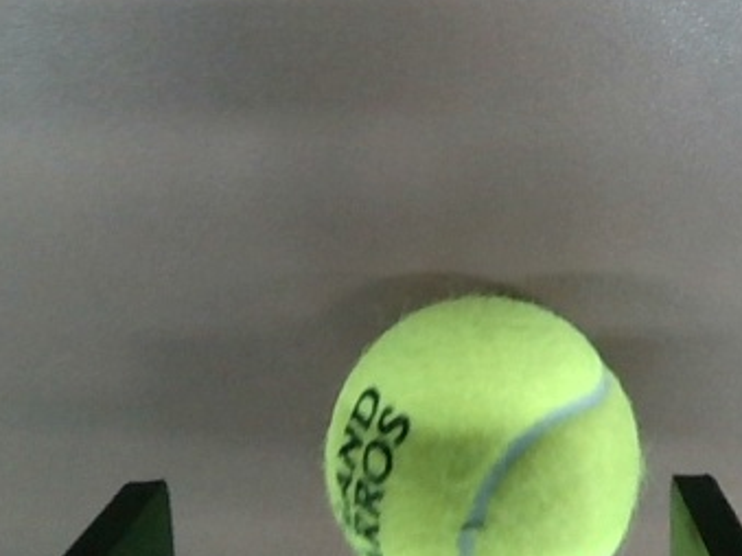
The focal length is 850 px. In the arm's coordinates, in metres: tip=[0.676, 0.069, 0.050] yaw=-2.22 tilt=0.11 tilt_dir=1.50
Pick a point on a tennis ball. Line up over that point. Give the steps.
Tennis ball: at (484, 456)
Where the gripper would land: (422, 493)
Error right in the image ≈ 0.014 m
Error up in the image ≈ 0.015 m
Image right, in the arm's axes = (cos(yaw), sin(yaw)) = (cos(-2.22), sin(-2.22)) = (-0.605, -0.797)
Image up, in the arm's axes = (-sin(yaw), cos(yaw)) = (0.797, -0.605)
Move = error right × image right + error up × image up = 0.014 × (-0.605, -0.797) + 0.015 × (0.797, -0.605) = (0.003, -0.020) m
New position = tip + move = (0.676, 0.069) + (0.003, -0.020) = (0.679, 0.049) m
Length of the move = √(0.003² + (-0.020)²) = 0.02022 m
Lined up to begin with (within 0.02 m)? 0.02022 ≥ 0.02, so no
